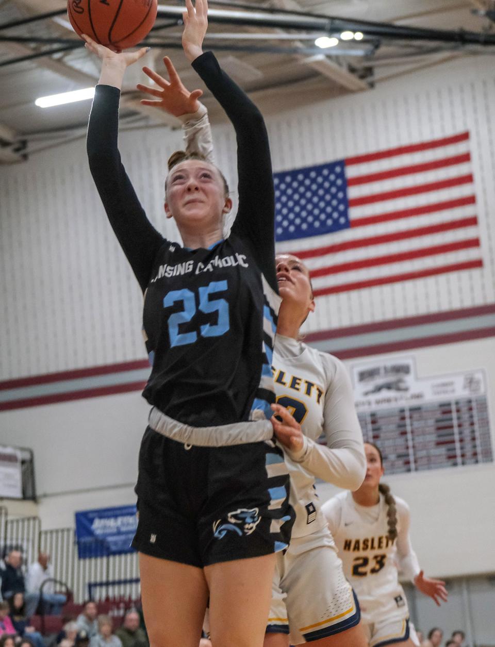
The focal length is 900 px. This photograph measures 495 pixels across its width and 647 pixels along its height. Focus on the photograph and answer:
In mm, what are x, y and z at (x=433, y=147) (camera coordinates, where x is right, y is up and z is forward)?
(3337, 3166, 16188)

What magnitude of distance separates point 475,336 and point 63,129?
952 cm

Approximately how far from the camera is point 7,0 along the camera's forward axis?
46.5 ft

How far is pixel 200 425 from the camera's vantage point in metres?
2.76

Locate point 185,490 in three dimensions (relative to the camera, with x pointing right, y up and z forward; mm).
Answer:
(-190, -515, 2777)

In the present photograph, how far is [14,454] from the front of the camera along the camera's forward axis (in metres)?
17.5

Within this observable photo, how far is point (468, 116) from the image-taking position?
16078 mm

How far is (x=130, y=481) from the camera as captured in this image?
17.4 meters

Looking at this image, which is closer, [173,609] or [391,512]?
[173,609]

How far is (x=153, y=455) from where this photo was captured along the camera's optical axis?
2846 millimetres

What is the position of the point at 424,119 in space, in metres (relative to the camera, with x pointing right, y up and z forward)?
(3.21, 3.70, 16.36)

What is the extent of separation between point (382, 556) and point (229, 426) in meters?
3.78

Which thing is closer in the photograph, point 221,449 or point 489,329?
point 221,449

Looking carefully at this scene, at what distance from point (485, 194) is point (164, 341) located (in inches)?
546

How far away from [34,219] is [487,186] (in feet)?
30.4

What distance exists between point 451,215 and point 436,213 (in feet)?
0.87

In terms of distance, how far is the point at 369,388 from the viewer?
1605 centimetres

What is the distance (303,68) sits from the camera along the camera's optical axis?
1722 centimetres

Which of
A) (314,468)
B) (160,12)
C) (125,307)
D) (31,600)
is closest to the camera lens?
(314,468)

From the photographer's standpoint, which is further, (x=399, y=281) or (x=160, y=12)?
(x=399, y=281)

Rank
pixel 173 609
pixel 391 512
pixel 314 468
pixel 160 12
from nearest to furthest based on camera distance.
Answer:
pixel 173 609, pixel 314 468, pixel 391 512, pixel 160 12

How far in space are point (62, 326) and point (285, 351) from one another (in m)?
14.7

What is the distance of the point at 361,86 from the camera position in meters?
16.8
